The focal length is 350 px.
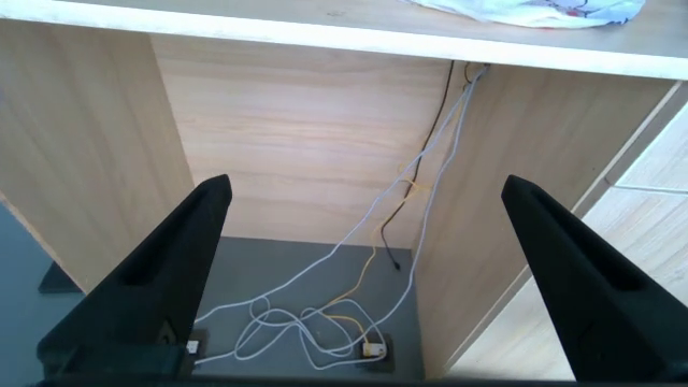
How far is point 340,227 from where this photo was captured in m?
1.278

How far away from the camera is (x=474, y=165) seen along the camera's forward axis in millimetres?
833

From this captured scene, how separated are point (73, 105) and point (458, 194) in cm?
81.2

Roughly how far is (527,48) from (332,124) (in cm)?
72.9

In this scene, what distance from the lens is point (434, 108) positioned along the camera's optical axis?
92.2 cm

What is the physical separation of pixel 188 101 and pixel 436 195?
2.385 feet

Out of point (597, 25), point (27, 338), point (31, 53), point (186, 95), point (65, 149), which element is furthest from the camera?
point (27, 338)

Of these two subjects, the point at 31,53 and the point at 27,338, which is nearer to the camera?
the point at 31,53

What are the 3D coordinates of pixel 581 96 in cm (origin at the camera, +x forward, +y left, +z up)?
(49.8, -32.1, 15.8)

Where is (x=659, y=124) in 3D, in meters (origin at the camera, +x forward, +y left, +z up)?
(0.381, -0.324, 0.092)

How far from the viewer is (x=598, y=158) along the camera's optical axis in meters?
0.464

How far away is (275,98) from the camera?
92.3 cm

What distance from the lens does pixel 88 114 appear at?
659mm

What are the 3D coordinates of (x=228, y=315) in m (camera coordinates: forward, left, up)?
(1.162, 0.366, -0.327)

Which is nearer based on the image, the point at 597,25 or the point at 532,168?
the point at 597,25

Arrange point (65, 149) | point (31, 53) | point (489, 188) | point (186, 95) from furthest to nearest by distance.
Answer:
1. point (186, 95)
2. point (489, 188)
3. point (65, 149)
4. point (31, 53)

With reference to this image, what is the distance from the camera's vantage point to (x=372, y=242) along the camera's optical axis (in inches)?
52.57

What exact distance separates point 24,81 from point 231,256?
841 mm

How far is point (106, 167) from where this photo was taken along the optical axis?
2.372 ft

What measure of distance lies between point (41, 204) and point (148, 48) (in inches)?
17.13

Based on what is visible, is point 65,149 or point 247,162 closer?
point 65,149

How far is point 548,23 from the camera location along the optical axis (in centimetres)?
28.3

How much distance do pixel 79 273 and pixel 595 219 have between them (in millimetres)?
841
